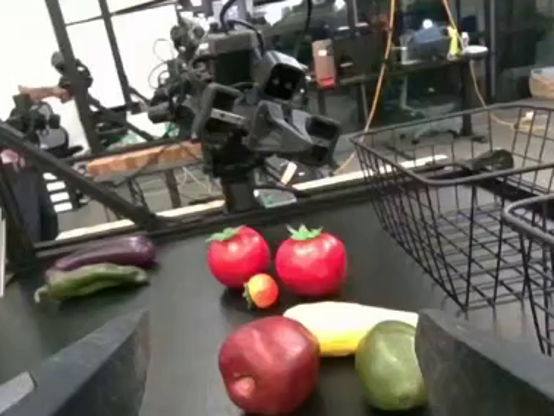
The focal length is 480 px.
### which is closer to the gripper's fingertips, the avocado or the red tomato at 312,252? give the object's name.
The avocado

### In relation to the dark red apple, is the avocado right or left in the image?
Right

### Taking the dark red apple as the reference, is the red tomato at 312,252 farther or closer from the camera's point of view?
Farther

